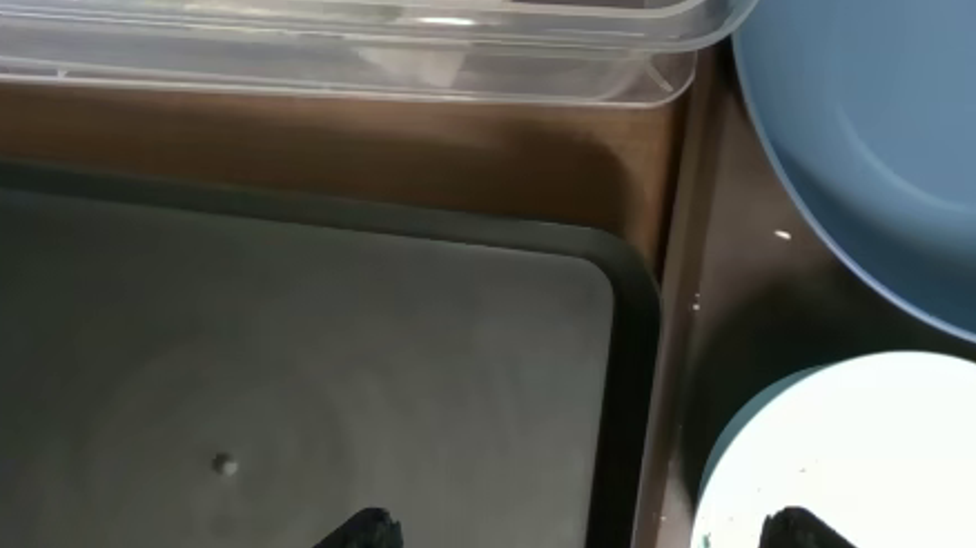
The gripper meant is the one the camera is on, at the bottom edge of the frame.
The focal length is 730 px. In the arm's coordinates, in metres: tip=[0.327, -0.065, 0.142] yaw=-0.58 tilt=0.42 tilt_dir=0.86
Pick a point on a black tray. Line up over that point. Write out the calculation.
Black tray: pixel (123, 324)
Where the gripper would land: (549, 372)
Offset right in the image ≈ -0.140 m
Offset up in the image ≈ 0.016 m
Image right, in the arm's axes = (cos(yaw), sin(yaw)) = (cos(-0.58), sin(-0.58)) = (0.836, -0.548)
Image up, in the arm's axes = (-sin(yaw), cos(yaw)) = (0.548, 0.836)
Move = offset right × image right + offset up × image up = -0.140 × (0.836, -0.548) + 0.016 × (0.548, 0.836) = (-0.108, 0.090) m
Target = tip + move = (0.327, -0.065) + (-0.108, 0.090) = (0.219, 0.025) m
Length of the move = √((-0.108)² + 0.090²) = 0.141 m
Lined up before moving (within 0.02 m)? 0.141 ≥ 0.02, so no
